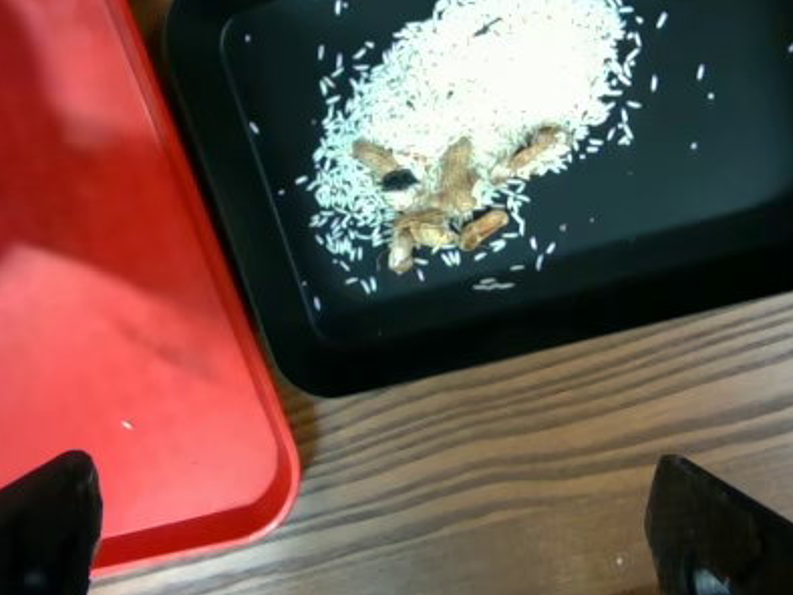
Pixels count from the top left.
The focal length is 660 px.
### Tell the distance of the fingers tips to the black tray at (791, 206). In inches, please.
10.5

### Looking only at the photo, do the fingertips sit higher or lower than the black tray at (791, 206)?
lower

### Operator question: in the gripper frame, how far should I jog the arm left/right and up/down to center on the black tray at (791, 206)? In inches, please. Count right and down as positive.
[7.2, 1.2]

